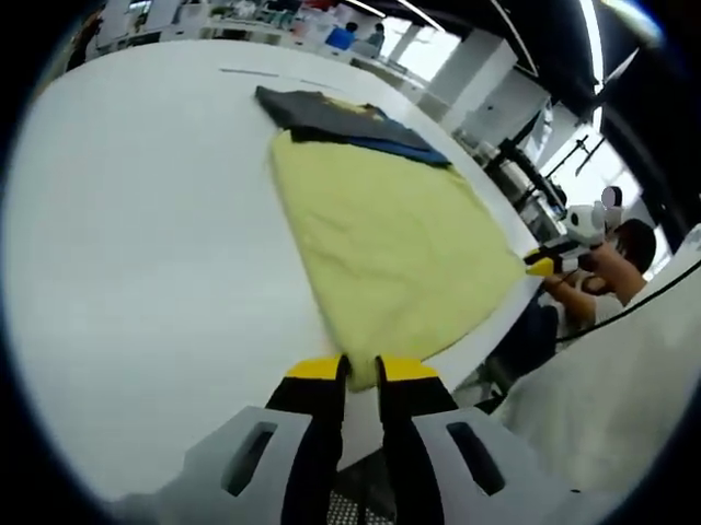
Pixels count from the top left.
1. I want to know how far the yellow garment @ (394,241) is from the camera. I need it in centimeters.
Close to 20.6 cm.
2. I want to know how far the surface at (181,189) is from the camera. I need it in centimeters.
Close to 13.3 cm.
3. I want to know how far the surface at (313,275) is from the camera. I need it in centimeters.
Close to 14.9 cm.
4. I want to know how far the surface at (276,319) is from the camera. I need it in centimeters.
Close to 12.3 cm.
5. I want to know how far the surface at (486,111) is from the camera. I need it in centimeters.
Close to 339.9 cm.
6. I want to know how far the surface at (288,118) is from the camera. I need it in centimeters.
Close to 22.5 cm.
